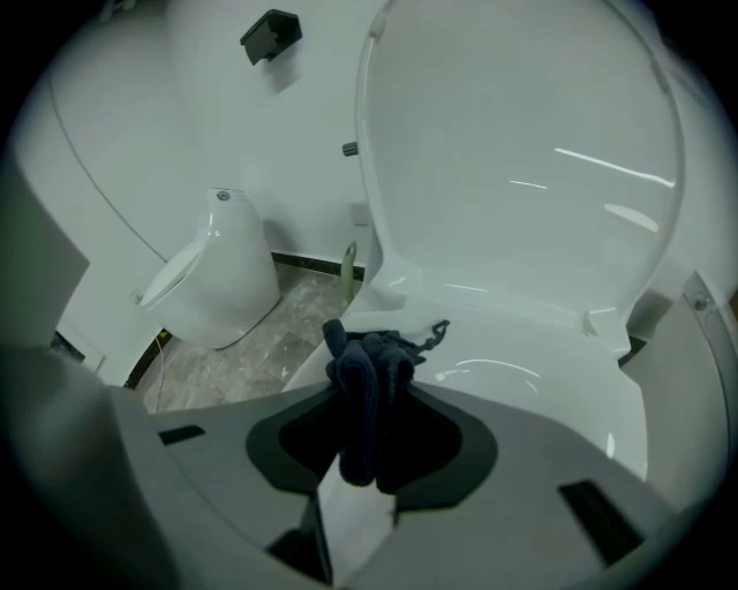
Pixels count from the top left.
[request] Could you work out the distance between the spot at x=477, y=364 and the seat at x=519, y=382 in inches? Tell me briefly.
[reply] 1.7 inches or so.
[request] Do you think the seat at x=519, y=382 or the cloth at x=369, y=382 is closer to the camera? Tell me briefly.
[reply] the cloth
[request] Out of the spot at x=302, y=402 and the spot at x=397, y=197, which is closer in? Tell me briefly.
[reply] The spot at x=302, y=402, by the look of it.
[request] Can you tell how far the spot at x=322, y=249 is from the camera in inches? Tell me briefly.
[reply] 33.1 inches or so.
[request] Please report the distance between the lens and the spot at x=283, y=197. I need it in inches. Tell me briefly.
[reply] It's 27.6 inches away.
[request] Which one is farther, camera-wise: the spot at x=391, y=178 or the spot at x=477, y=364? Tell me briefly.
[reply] That's the spot at x=391, y=178.
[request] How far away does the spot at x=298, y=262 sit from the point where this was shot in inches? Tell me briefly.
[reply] 40.3 inches.
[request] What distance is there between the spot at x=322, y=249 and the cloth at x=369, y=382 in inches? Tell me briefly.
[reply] ~33.2 inches
